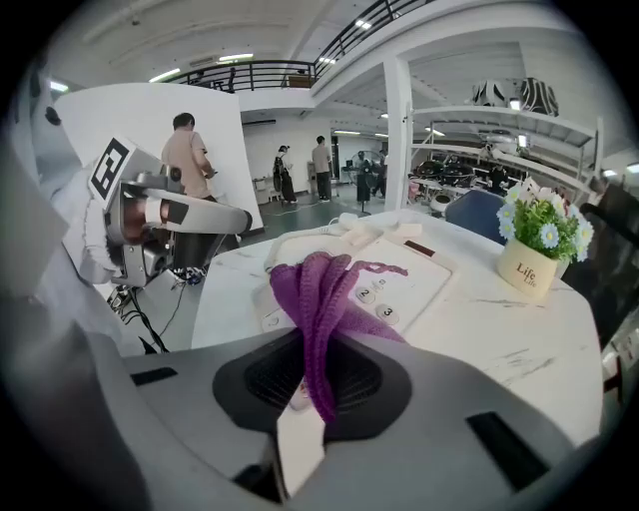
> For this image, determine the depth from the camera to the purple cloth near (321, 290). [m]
0.10
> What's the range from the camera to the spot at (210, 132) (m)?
1.39
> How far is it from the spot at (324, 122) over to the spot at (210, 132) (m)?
4.12
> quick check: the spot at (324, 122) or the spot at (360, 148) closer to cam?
spot at (324, 122)
